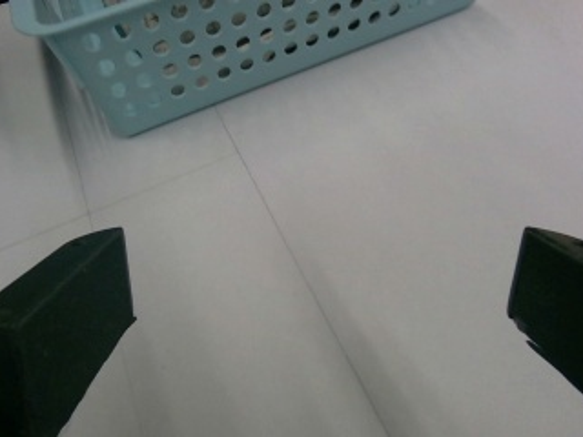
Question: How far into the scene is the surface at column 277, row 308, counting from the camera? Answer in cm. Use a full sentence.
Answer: The image puts the surface at column 277, row 308 at a depth of 18.8 centimeters.

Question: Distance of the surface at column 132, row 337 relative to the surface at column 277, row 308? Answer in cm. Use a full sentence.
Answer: The real-world distance between the surface at column 277, row 308 and the surface at column 132, row 337 is approximately 7.0 centimeters.

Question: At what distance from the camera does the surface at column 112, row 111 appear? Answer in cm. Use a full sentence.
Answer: The distance between the lens and the surface at column 112, row 111 is 22.5 centimeters.

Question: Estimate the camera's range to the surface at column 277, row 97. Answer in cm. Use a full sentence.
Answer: The camera is separated from the surface at column 277, row 97 by 25.6 centimeters.

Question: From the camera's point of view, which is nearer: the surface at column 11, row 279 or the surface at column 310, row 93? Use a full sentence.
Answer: In the comparison between the surface at column 11, row 279 and the surface at column 310, row 93, the closer to the camera is the surface at column 11, row 279.

